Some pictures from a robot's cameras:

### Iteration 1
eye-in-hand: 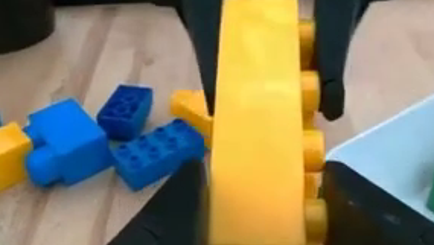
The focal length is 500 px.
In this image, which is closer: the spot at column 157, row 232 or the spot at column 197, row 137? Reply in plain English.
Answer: The spot at column 157, row 232 and the spot at column 197, row 137 differ in depth, and the closer of them is the spot at column 157, row 232.
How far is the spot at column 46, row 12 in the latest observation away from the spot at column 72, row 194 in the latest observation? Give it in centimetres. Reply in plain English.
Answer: In the real scene, the spot at column 46, row 12 in the latest observation and the spot at column 72, row 194 in the latest observation are separated by 26.4 cm, point to point.
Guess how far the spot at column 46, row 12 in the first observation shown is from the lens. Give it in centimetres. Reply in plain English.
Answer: As far as I can tell, the spot at column 46, row 12 in the first observation shown is 54.0 cm from the camera.

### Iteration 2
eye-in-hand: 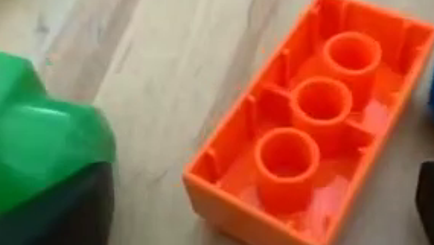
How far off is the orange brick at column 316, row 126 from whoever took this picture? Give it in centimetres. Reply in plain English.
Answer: Relative to the camera, the orange brick at column 316, row 126 sits at a depth of 10.2 cm.
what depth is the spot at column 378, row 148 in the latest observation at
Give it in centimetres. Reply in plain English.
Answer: From where the picture was taken, the spot at column 378, row 148 in the latest observation is about 10.1 cm away.
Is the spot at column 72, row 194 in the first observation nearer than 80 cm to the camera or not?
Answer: Yes
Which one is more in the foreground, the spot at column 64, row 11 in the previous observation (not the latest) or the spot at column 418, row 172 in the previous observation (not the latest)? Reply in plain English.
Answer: Comparing how far the spot at column 64, row 11 in the previous observation (not the latest) and the spot at column 418, row 172 in the previous observation (not the latest) are from the camera, the nearer is the spot at column 418, row 172 in the previous observation (not the latest).
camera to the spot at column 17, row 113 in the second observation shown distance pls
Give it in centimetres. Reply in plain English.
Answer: The z-distance from the camera to the spot at column 17, row 113 in the second observation shown is 10.8 cm.
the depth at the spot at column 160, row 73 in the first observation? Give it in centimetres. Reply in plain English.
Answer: The spot at column 160, row 73 in the first observation has a depth from the camera of 48.6 cm.
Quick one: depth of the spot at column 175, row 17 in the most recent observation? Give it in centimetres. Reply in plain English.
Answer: The spot at column 175, row 17 in the most recent observation is at a depth of 16.0 cm.
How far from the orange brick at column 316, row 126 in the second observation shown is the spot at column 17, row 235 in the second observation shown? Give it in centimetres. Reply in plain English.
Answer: distance from the spot at column 17, row 235 in the second observation shown to the orange brick at column 316, row 126 in the second observation shown is roughly 6.0 cm
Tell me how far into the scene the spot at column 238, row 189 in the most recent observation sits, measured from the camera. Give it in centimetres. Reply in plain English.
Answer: The spot at column 238, row 189 in the most recent observation sits 10.7 cm from the camera.
